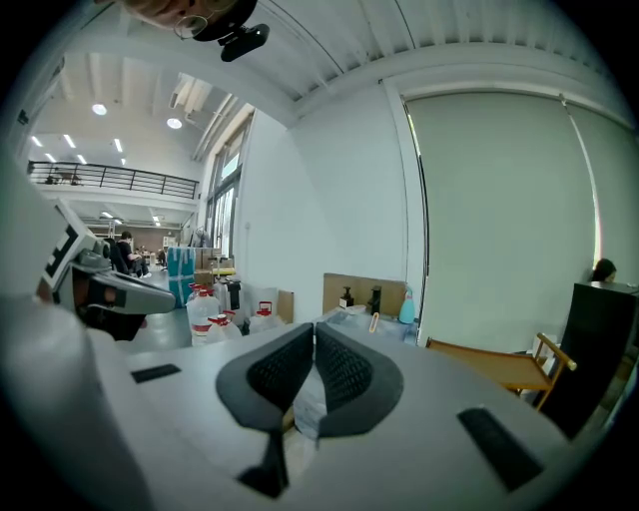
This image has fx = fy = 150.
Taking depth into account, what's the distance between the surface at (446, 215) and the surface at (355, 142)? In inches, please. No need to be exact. around 34 inches
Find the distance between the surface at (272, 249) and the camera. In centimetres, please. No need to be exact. around 160 centimetres
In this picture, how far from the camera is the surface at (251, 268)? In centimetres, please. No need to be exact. around 188 centimetres
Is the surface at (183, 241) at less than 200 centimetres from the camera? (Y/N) N
